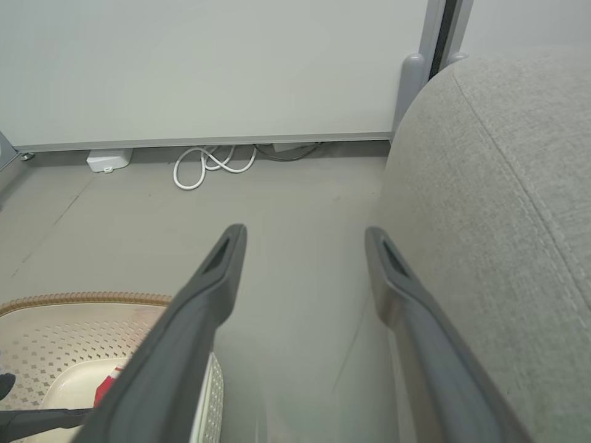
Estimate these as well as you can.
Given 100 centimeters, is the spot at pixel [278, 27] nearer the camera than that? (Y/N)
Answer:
Y.
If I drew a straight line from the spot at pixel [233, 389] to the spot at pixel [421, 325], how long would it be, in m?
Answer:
0.413 meters.
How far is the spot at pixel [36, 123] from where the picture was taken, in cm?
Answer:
68.1 centimeters.
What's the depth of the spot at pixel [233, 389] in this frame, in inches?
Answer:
16.0 inches.
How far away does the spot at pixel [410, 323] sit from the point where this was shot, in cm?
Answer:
6.8 centimeters.
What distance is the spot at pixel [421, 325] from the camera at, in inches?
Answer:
2.6 inches.
